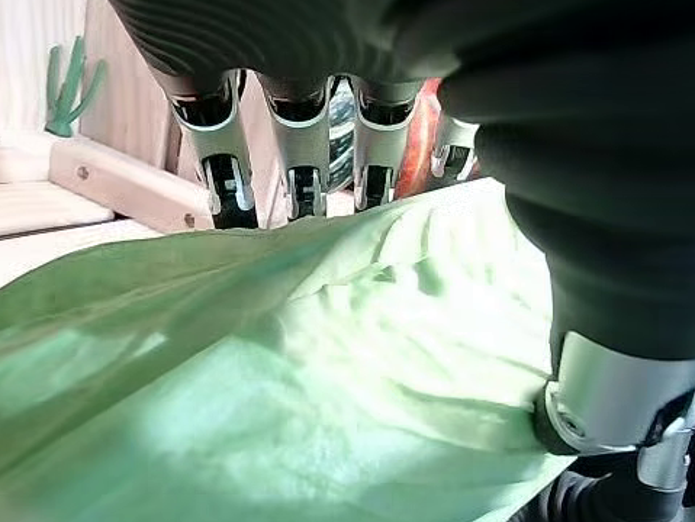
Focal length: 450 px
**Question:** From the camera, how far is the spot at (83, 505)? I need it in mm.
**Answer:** approx. 80 millimeters

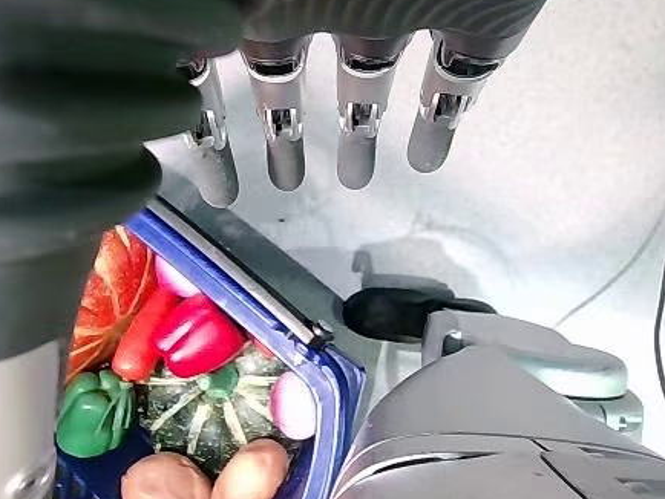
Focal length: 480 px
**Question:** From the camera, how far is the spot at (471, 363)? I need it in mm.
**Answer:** approx. 233 millimeters

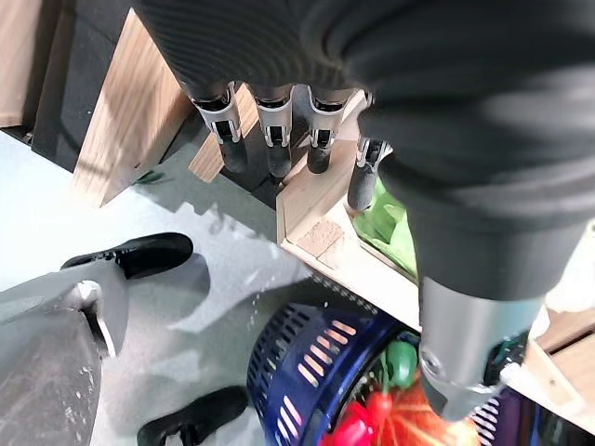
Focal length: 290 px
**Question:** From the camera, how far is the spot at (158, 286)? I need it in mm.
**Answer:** approx. 586 millimeters

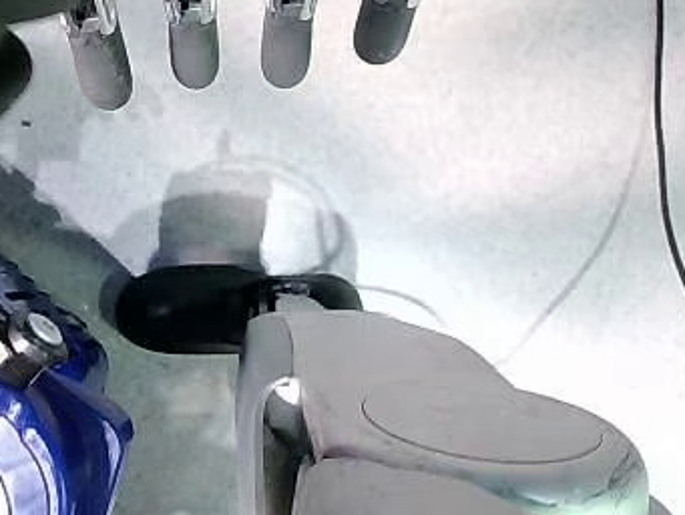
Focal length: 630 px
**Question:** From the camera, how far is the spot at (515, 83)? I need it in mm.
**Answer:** approx. 578 millimeters

